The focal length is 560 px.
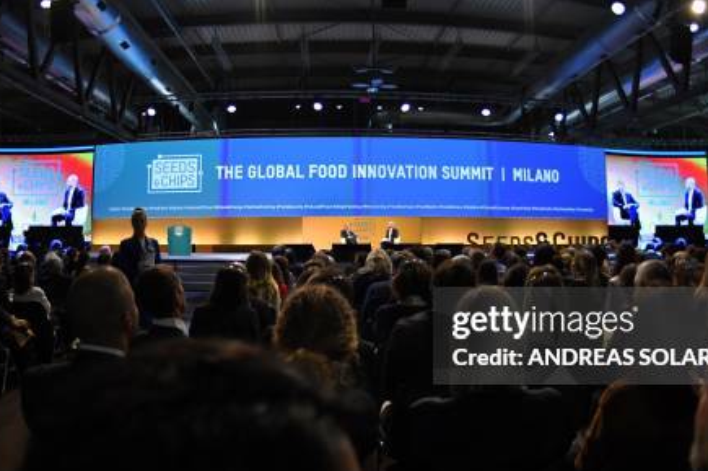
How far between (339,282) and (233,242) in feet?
28.3

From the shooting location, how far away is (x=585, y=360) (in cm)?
292

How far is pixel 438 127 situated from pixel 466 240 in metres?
5.04

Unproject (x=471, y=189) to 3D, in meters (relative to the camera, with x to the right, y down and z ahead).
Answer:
(2.54, -0.99, 12.24)

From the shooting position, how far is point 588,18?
1013 cm

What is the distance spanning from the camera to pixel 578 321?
10.8ft

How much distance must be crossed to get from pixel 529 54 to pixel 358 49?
355 centimetres

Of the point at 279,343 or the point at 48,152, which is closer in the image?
the point at 279,343

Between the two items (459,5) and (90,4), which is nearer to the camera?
(90,4)

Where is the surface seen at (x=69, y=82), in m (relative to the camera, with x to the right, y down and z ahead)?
(-6.39, -3.43, 12.45)

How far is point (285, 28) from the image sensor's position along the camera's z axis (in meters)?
10.7

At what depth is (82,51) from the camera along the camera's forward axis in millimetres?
11563

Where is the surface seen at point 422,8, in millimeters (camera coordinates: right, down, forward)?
(1184, -3929, 9731)

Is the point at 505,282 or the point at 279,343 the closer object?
the point at 279,343

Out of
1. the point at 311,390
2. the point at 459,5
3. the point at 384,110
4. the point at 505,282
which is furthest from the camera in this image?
the point at 384,110

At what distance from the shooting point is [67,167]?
13.8 meters

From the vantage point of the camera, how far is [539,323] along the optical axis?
2939 mm

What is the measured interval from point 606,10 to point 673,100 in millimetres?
2283

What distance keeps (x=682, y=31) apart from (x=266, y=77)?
8.57 m

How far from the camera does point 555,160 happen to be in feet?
41.9

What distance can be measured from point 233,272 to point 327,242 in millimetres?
9572

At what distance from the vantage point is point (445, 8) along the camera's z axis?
979 cm

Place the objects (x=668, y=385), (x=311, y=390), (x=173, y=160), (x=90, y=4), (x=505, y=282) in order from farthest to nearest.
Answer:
(x=173, y=160)
(x=90, y=4)
(x=505, y=282)
(x=668, y=385)
(x=311, y=390)
